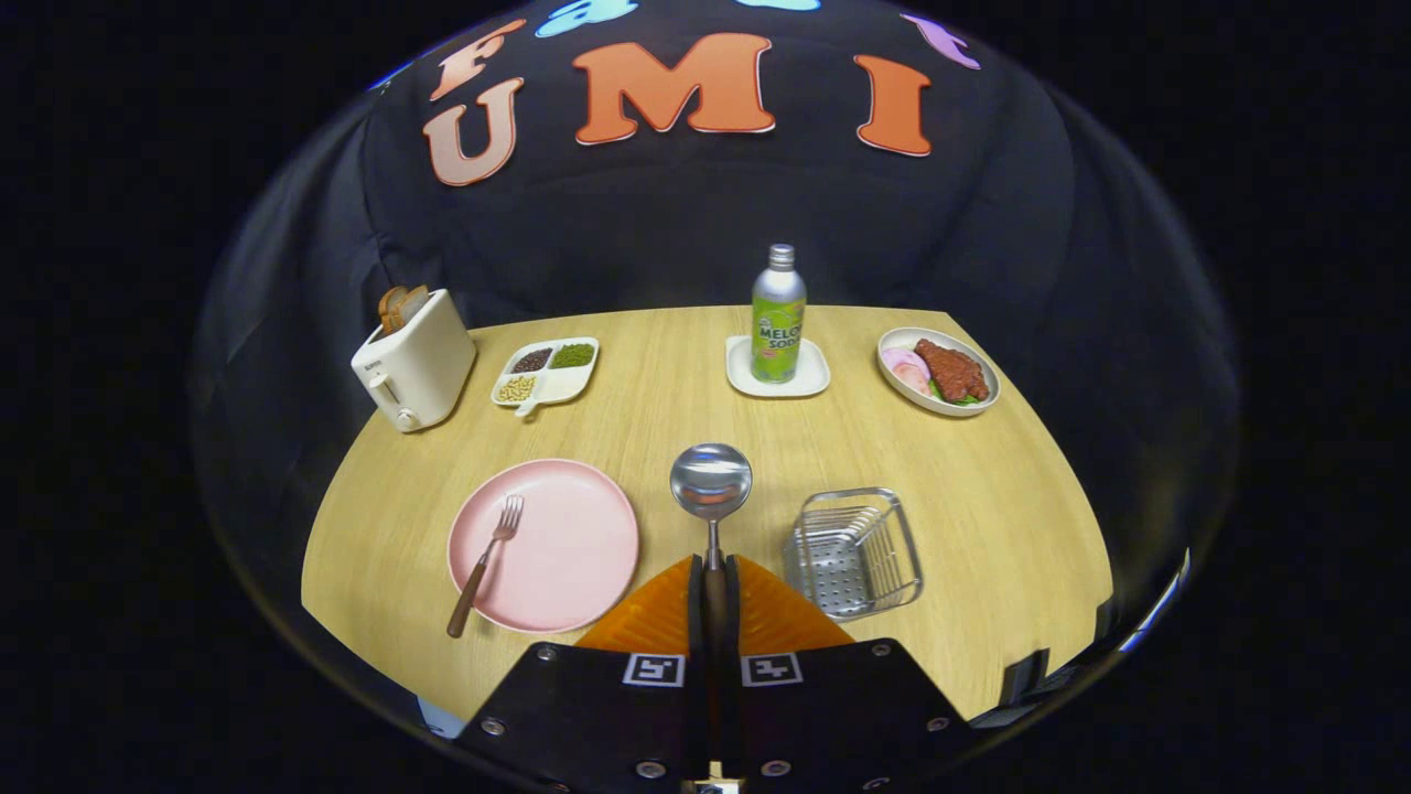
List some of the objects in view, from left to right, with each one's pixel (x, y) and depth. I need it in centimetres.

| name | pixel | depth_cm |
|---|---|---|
| white toaster | [416, 374] | 35.6 |
| fork with wooden handle | [510, 514] | 31.0 |
| white divided dish | [550, 386] | 45.4 |
| pink plate | [572, 554] | 28.4 |
| green soda bottle | [778, 294] | 35.5 |
| white divided dish | [812, 376] | 45.8 |
| metal wire basket | [852, 554] | 27.1 |
| brown fried meat | [957, 376] | 40.2 |

